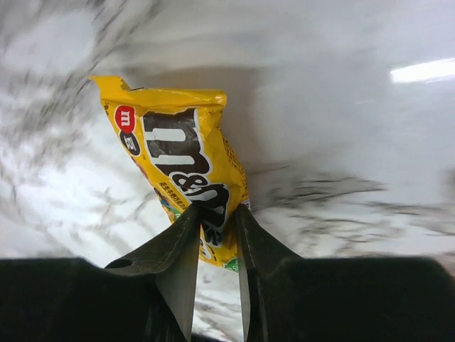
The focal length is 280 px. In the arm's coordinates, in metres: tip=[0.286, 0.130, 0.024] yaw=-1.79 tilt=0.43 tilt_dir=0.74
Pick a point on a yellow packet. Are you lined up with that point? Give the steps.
Yellow packet: at (168, 131)
Spot straight below the gripper: (218, 209)
Offset right in the picture ≈ -0.010 m
Offset up in the picture ≈ 0.054 m
Picture right, in the arm's axes = (cos(yaw), sin(yaw)) = (cos(-1.79), sin(-1.79)) = (-0.217, -0.976)
Picture up, in the arm's axes = (-sin(yaw), cos(yaw)) = (0.976, -0.217)
Move = offset right * picture right + offset up * picture up = -0.010 * (-0.217, -0.976) + 0.054 * (0.976, -0.217) = (0.055, -0.002) m
Target = tip + move = (0.286, 0.130) + (0.055, -0.002) = (0.341, 0.128) m
Length of the move = sqrt(0.055^2 + (-0.002)^2) = 0.055 m
Lined up (within 0.02 m)? 0.055 >= 0.02, so no
